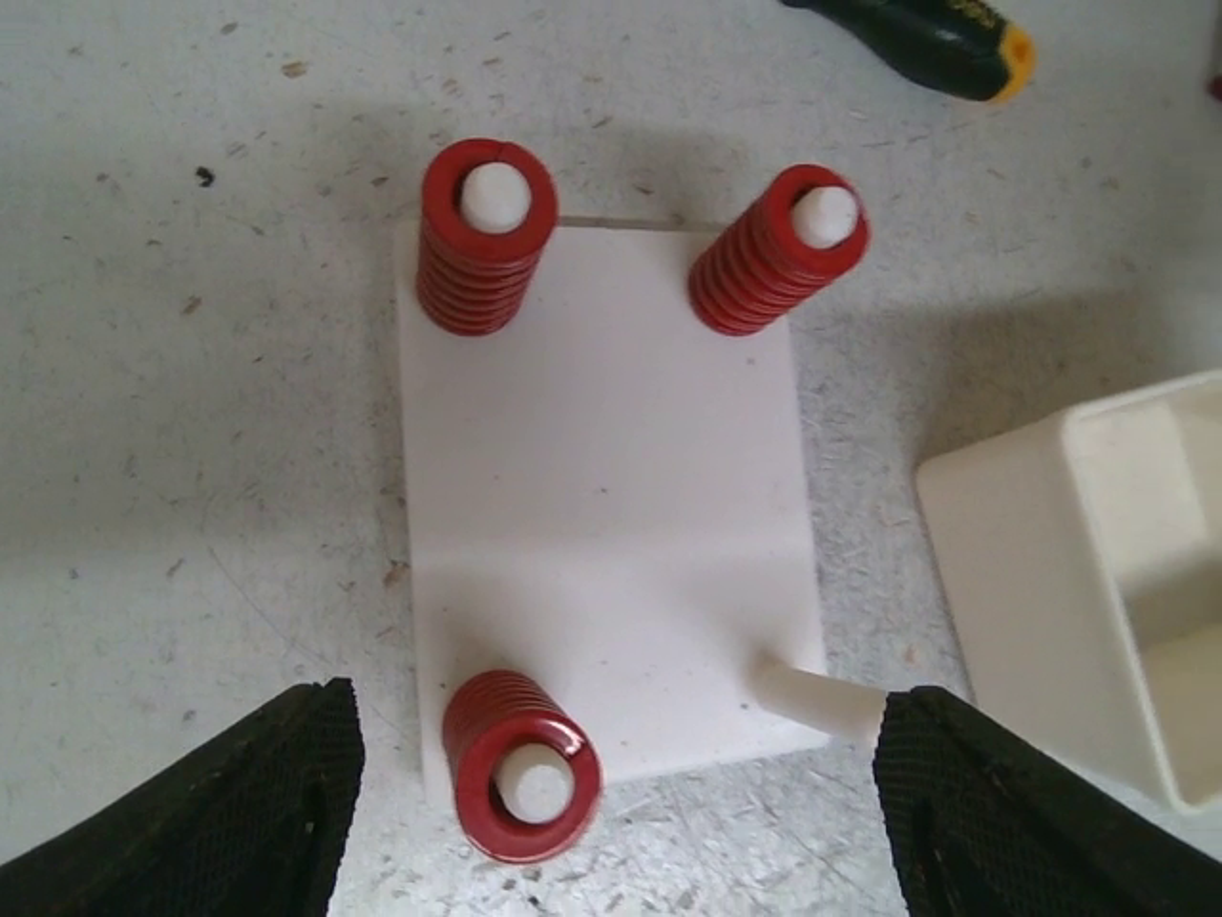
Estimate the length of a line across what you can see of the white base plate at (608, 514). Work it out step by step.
Physical span ≈ 15.9 cm
Edges: (586, 228), (628, 778)
Apparent span = √((628 − 586)² + (778 − 228)²) = 552 px
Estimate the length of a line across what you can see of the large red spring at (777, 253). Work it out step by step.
Physical span ≈ 2.8 cm
Edges: (740, 216), (815, 291)
Apparent span = √((815 − 740)² + (291 − 216)²) = 106 px
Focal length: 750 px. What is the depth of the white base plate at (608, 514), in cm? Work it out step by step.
Distance from the camera = focal length × physical span / apparent span = 750 × 15.9 / 552 = 21.6 cm
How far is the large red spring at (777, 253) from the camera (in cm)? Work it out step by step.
Distance from the camera = focal length × physical span / apparent span = 750 × 2.8 / 106 = 19.8 cm
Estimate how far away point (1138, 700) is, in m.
0.19
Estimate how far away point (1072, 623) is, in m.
0.20
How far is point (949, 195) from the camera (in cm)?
28.3
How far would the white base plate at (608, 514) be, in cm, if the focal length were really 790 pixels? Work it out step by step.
Distance from the camera = focal length × physical span / apparent span = 790 × 15.9 / 552 = 22.8 cm
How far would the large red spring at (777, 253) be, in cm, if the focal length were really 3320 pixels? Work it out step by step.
Distance from the camera = focal length × physical span / apparent span = 3320 × 2.8 / 106 = 87.7 cm
